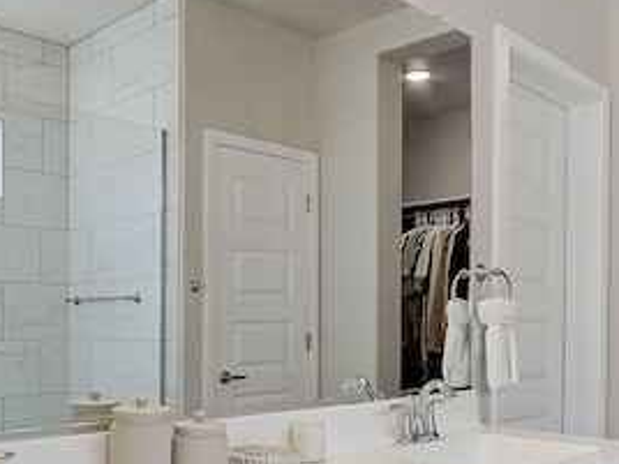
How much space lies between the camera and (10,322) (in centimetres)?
130

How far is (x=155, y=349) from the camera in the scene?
1493 mm

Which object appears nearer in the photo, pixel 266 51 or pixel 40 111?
pixel 40 111

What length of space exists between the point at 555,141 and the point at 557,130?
2.0 inches

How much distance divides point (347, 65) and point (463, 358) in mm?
918

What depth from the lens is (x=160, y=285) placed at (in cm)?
152

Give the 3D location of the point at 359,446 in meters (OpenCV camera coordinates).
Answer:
(0.12, 0.54, 1.87)

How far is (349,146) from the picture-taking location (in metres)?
1.96

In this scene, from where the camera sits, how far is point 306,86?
6.12ft

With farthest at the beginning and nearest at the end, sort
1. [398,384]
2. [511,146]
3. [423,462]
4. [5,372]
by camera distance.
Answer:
1. [511,146]
2. [398,384]
3. [423,462]
4. [5,372]

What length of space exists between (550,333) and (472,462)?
3.30 ft

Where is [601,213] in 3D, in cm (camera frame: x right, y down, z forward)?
(112, -7, 293)

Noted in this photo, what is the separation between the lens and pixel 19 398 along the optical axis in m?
1.29

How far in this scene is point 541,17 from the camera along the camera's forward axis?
8.72ft

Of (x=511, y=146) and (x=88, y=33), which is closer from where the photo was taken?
(x=88, y=33)

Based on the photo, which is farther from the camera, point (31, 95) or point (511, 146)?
point (511, 146)

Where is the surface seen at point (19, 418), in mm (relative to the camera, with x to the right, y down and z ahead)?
(-489, 319, 1288)

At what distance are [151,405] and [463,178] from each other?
1233 mm

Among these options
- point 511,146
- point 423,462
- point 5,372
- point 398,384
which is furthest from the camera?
point 511,146

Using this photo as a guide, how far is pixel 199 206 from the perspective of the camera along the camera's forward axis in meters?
1.61

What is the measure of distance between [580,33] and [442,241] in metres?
1.16

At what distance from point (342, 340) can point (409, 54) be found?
82 centimetres

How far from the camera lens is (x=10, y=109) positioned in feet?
4.40
